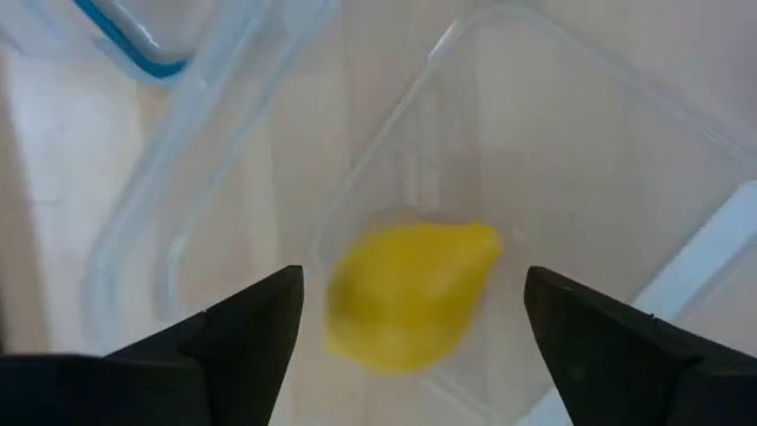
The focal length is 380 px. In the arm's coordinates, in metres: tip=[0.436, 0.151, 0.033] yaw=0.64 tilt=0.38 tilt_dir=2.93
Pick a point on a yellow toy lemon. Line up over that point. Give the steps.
Yellow toy lemon: at (406, 285)
Spot straight below the gripper: (424, 274)
Gap right in the image ~ -0.005 m
Gap up in the image ~ -0.004 m
Image right, in the arm's axes = (cos(yaw), sin(yaw)) = (cos(0.64), sin(0.64)) = (0.802, 0.597)
Image up, in the arm's axes = (-sin(yaw), cos(yaw)) = (-0.597, 0.802)
Move = gap right * image right + gap up * image up = -0.005 * (0.802, 0.597) + (-0.004) * (-0.597, 0.802) = (-0.002, -0.006) m
New position = tip + move = (0.436, 0.151) + (-0.002, -0.006) = (0.434, 0.145) m
Distance to move = sqrt((-0.002)**2 + (-0.006)**2) = 0.006 m
Lined up to begin with (within 0.02 m)? 0.006 < 0.02, so yes
